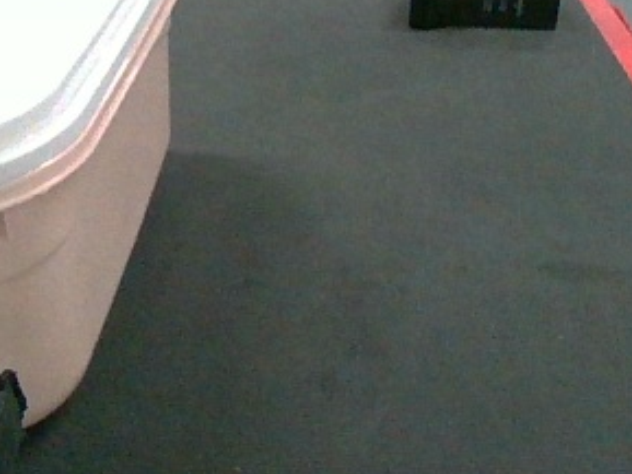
What's the distance between the surface at column 541, row 282 and the surface at column 504, row 370 (inches)? Answer: About 3.1 in, straight-line.
Do you think the surface at column 541, row 282 or the surface at column 412, row 84 is closer to the camera? Answer: The surface at column 541, row 282 is closer to the camera.
The surface at column 184, row 433 from the surface at column 584, row 405, distance (inches)? Answer: Best guess: 7.2 in.
Is the surface at column 309, row 95 further away from the camera than the surface at column 504, row 370? True or false? Answer: True.
